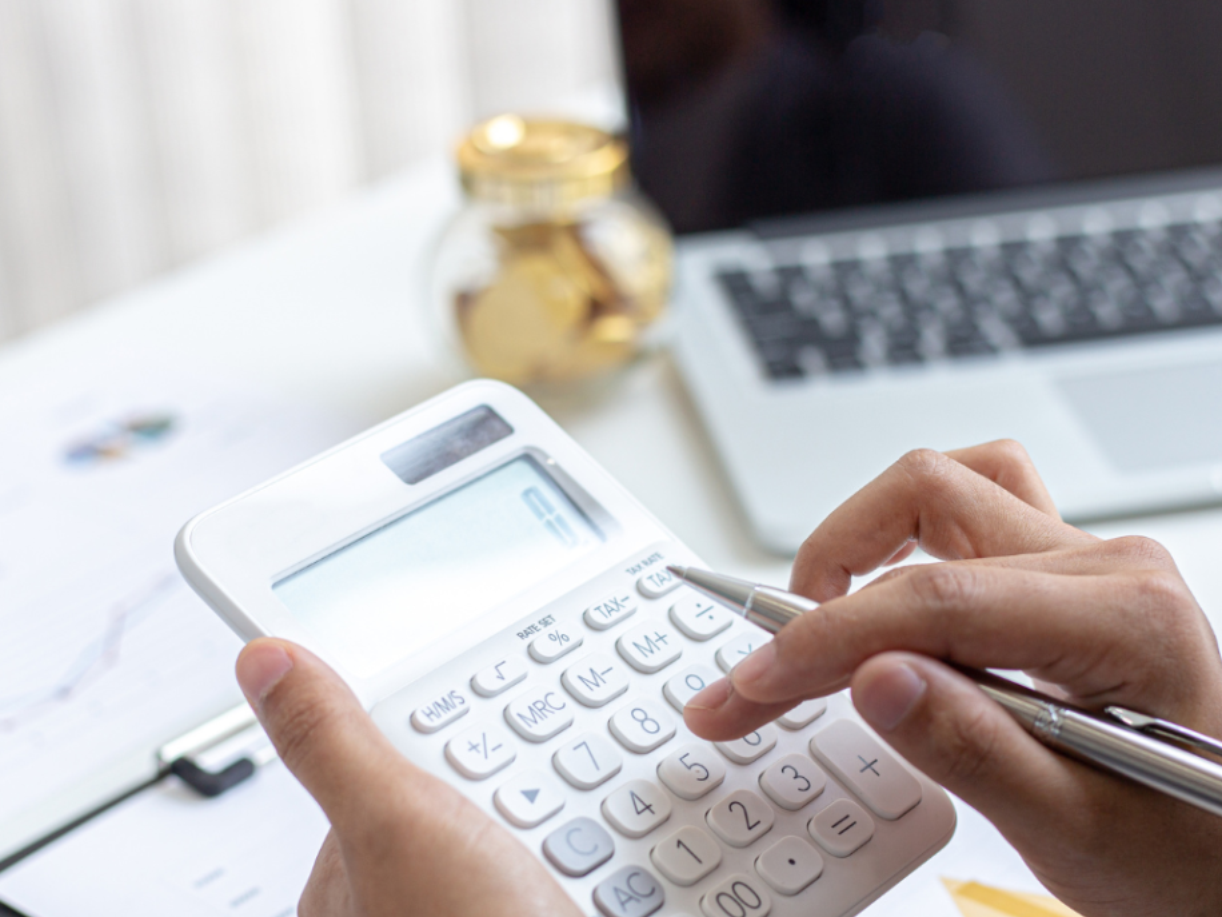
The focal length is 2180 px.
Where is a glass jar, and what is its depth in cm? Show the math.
Location: (550, 254)
Opposite edges: (542, 120), (558, 382)
Size in the image = sqrt((558 - 542)^2 + (382 - 120)^2) = 262 px
True size: about 7.9 cm
Distance from the camera = focal length * true size / size in the image = 2180 * 7.9 / 262 = 65.7 cm
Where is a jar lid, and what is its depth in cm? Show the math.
Location: (539, 160)
Opposite edges: (455, 159), (626, 163)
Size in the image = sqrt((626 - 455)^2 + (163 - 159)^2) = 171 px
True size: about 5.0 cm
Distance from the camera = focal length * true size / size in the image = 2180 * 5.0 / 171 = 63.7 cm
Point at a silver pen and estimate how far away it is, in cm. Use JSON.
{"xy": [1099, 734], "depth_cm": 41.6}
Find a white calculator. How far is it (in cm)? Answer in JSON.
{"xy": [570, 686], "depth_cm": 45.7}
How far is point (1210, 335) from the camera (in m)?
0.658
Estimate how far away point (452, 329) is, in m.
0.672
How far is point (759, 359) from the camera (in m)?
0.657
